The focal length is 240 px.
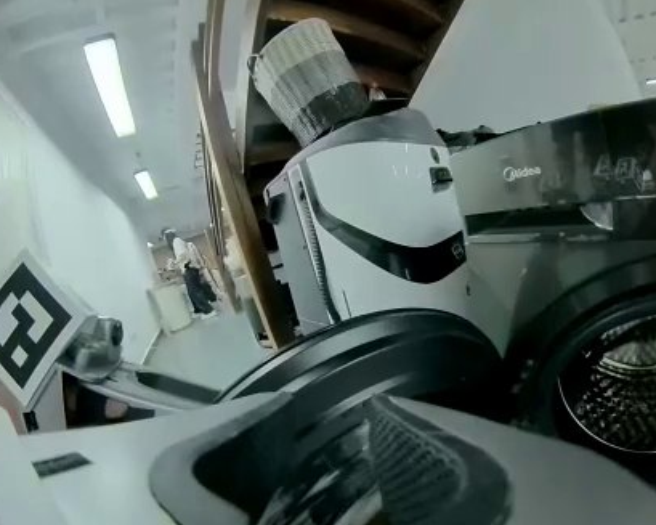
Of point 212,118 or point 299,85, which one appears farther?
point 212,118

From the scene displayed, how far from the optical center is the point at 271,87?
0.832 m

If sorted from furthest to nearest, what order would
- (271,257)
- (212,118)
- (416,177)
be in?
(271,257)
(212,118)
(416,177)

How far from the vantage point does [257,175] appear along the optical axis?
1.657 meters

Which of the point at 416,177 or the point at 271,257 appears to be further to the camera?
the point at 271,257

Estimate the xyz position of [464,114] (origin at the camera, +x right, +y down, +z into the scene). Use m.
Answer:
(0.914, -1.024, 1.389)

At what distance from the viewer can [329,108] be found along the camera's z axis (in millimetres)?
782

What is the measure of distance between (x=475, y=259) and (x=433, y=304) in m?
0.323

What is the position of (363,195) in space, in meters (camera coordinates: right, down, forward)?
(0.093, -0.181, 0.634)

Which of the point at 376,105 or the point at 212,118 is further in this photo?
the point at 212,118

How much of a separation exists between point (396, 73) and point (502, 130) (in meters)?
0.859

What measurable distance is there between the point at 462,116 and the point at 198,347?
3.161m

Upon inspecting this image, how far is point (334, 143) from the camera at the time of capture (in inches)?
25.59

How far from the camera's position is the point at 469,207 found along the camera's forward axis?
1.024 ft

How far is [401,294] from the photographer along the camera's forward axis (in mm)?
622

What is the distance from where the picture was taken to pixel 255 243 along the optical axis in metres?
1.524

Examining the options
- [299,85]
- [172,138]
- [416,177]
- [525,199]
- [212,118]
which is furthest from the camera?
[172,138]

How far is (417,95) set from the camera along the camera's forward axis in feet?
5.200

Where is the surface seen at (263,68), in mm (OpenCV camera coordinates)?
(-251, -746, 791)

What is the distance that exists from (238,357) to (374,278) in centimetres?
170.9

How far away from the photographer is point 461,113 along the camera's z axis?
1402 mm

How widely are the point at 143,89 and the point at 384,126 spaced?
2.503m

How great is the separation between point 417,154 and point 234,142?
1252 mm
